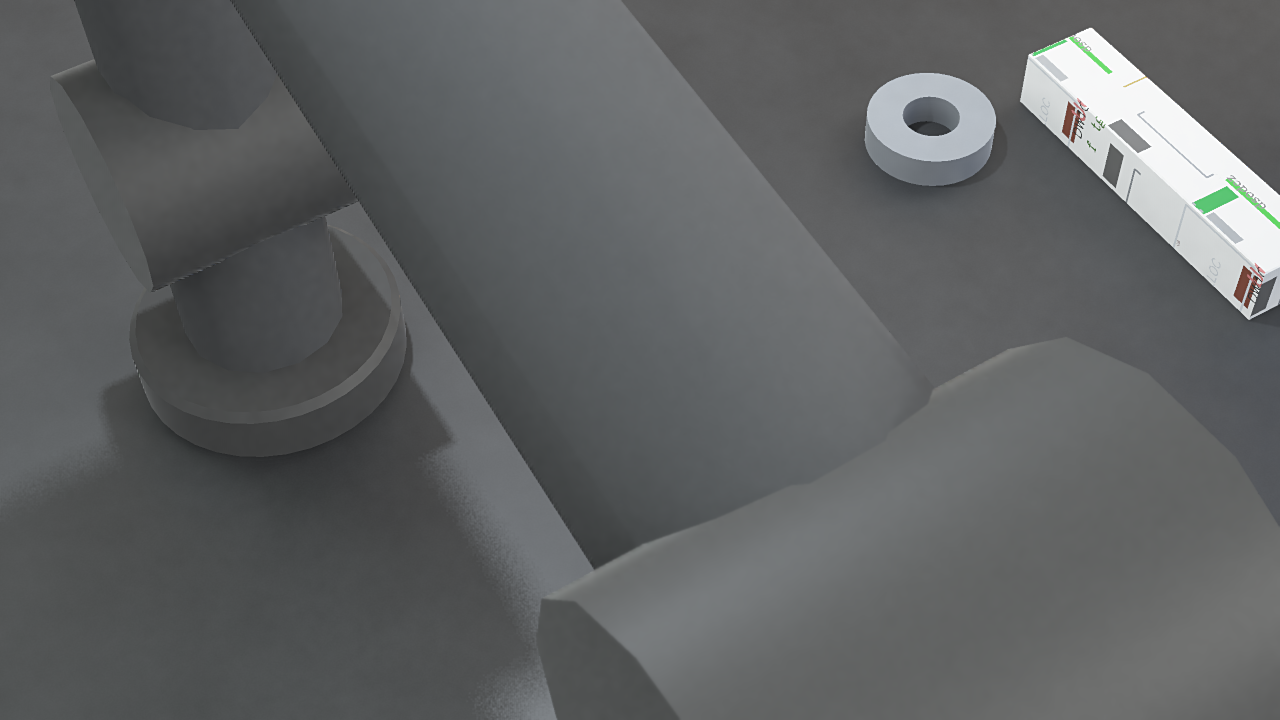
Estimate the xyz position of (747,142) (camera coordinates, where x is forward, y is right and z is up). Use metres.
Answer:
(1.073, 0.061, 0.124)

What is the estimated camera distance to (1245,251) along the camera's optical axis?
962 mm

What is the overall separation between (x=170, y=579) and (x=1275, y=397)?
0.553 m

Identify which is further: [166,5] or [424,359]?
[424,359]

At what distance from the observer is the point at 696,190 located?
1.288ft

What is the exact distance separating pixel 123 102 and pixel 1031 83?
0.520 metres

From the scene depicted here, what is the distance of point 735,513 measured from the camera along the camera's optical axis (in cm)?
34.9

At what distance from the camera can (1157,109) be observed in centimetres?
103.0

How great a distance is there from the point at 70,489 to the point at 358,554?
15.2cm

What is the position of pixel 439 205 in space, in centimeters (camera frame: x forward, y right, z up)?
(41.0, -4.4, 3.4)

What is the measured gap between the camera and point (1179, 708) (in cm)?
32.8

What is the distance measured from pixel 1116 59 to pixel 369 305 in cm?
44.0

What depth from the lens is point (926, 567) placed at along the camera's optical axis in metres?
0.326

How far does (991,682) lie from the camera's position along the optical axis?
31.7 centimetres

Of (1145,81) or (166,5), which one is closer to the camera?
(166,5)

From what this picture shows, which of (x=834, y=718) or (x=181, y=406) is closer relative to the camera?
(x=834, y=718)

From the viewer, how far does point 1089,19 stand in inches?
44.62

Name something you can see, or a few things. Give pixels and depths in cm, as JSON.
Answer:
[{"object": "box", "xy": [1161, 165], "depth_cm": 100.3}]
